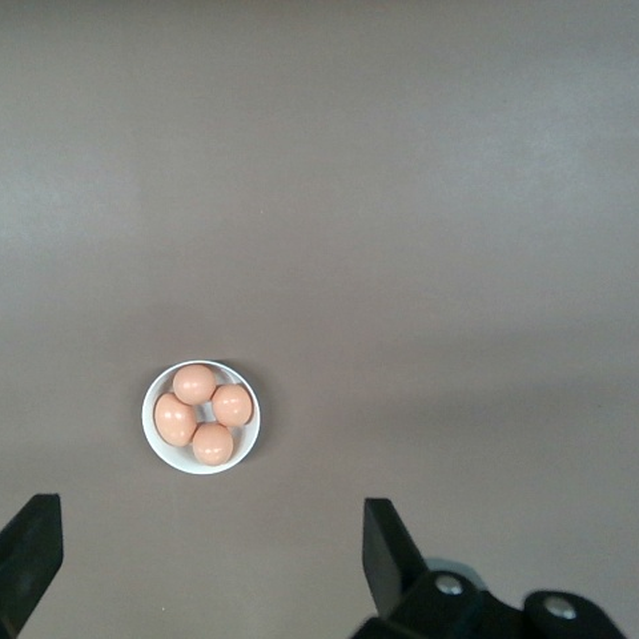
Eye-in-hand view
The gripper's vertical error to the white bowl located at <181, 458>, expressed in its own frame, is 12.4 cm down.
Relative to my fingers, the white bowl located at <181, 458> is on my left.
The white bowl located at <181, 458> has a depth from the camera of 53.3 cm.
